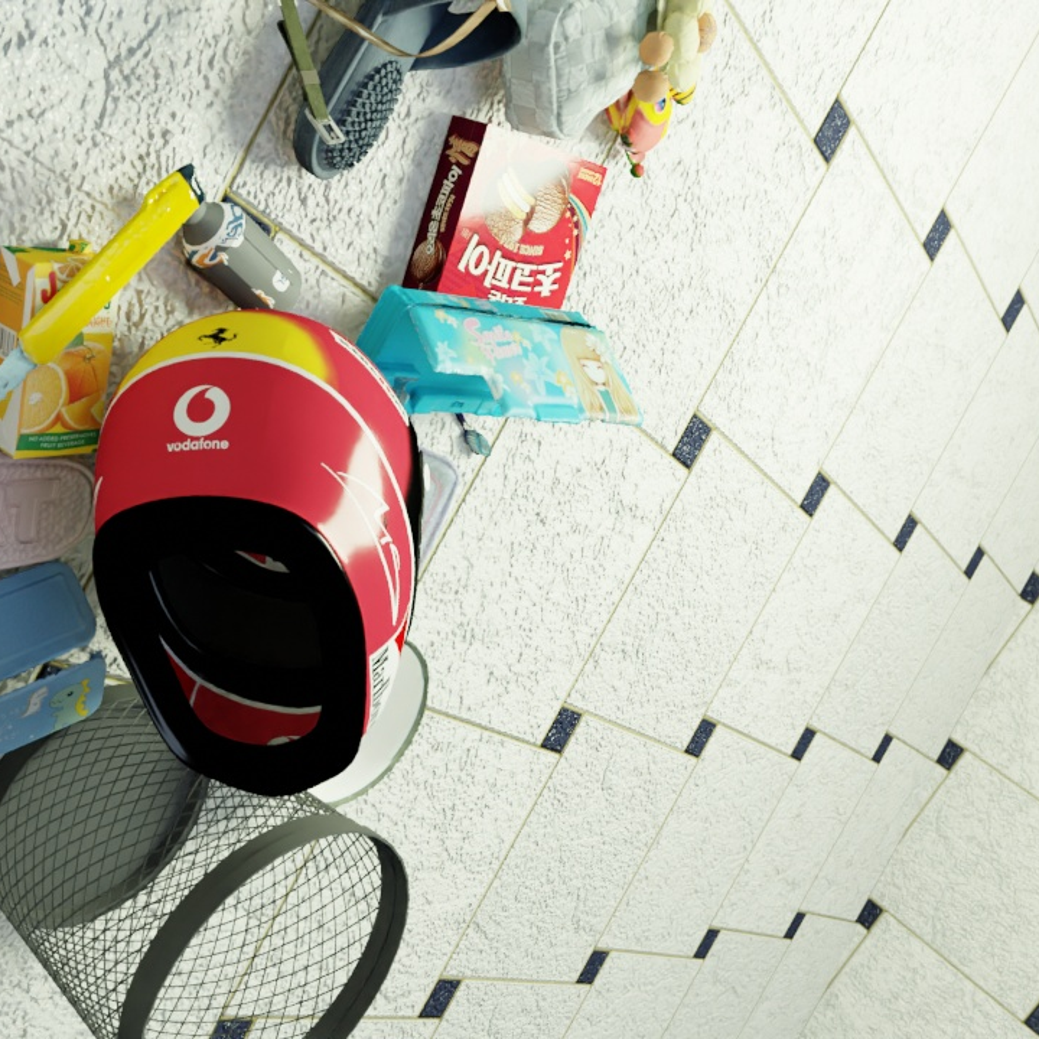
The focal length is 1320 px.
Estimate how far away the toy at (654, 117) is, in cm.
106.5
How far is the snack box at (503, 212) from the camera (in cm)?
101.1
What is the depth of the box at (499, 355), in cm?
97.7
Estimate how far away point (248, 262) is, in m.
0.81
